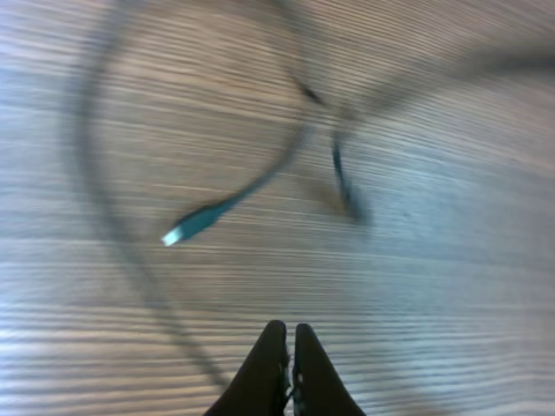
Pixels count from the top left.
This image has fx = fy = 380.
How far is the point at (389, 335) away from the point at (152, 393)?
a: 447 mm
b: 174 mm
c: 279 mm
d: 108 mm
Answer: b
Range to the point at (208, 395)?
a: 870 mm
b: 249 mm
c: 466 mm
Answer: b
How far is the point at (313, 343) located from the point at (481, 220)?
a: 437 mm
b: 268 mm
Answer: b
Range to the point at (313, 343)?
a: 353 mm
b: 79 mm
c: 167 mm
d: 743 mm
Answer: b
Quick sanity check: the point at (213, 223) more than 400 mm out from the camera?
a: Yes
b: No
Answer: b
From the camera, how far is the point at (152, 393)?
a: 236 mm
b: 420 mm
Answer: a
Tell me how far it is between the point at (213, 223) and the point at (208, 395).
a: 318 mm
b: 193 mm
c: 117 mm
d: 71 mm
Answer: c
In this image, which is closer: the point at (481, 220) or the point at (275, 258)?
a: the point at (275, 258)
b: the point at (481, 220)
Answer: a
